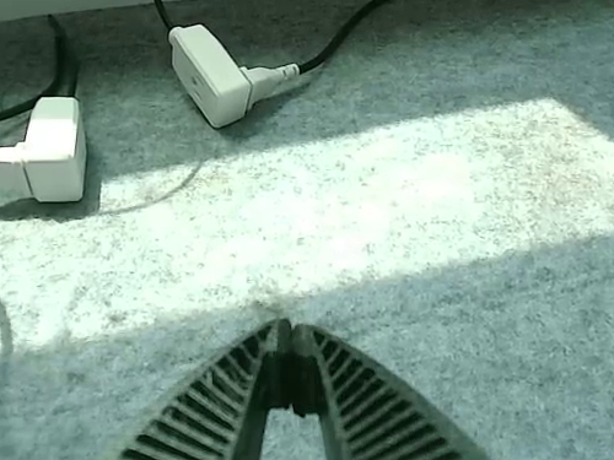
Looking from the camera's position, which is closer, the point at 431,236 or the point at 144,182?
the point at 431,236

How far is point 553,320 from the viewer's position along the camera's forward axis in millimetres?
215

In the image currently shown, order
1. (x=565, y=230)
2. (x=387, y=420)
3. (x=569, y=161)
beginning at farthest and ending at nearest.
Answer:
(x=569, y=161)
(x=565, y=230)
(x=387, y=420)

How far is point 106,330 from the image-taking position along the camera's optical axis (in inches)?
8.79

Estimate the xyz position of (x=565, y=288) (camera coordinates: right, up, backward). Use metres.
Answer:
(0.107, -0.024, -0.225)

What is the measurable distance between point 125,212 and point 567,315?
0.200 metres

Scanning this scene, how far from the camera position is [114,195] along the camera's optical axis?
0.275 m

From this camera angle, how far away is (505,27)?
0.368 metres

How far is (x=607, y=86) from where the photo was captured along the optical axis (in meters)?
0.318

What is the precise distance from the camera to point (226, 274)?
23.9 cm

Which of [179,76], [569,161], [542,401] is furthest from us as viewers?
[179,76]

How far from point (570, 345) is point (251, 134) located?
0.188 meters

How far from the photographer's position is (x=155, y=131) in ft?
1.007

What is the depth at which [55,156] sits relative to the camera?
10.03 inches

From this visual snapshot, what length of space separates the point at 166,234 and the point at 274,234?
49mm

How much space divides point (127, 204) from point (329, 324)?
0.389 feet

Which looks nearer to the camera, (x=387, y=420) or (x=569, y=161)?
(x=387, y=420)

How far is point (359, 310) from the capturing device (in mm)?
223

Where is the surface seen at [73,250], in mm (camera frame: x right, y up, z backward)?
(-103, -9, -252)

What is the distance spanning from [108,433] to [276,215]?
11.4 centimetres

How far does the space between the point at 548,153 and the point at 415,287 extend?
11.4 centimetres

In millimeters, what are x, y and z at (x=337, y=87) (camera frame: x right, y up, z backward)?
(18, 85, -328)

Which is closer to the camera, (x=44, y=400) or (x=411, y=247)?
(x=44, y=400)
